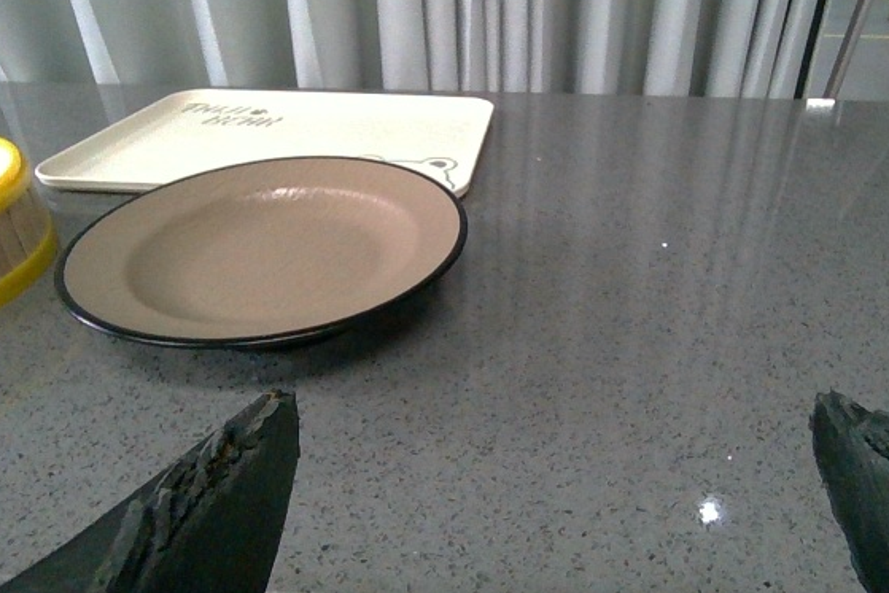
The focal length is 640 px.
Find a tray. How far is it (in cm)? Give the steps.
Location: (197, 131)
Endpoints: (86, 139), (481, 143)
Apparent size = sqrt((481 - 86)**2 + (143 - 139)**2) = 395 px
True size ~ 37.9 cm
Depth = focal length * true size / apparent size = 640 * 37.9 / 395 = 61.4 cm
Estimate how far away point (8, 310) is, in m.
0.383
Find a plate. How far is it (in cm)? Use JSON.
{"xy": [272, 251], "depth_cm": 40.6}
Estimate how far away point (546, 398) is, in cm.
31.8
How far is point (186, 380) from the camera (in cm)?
32.9
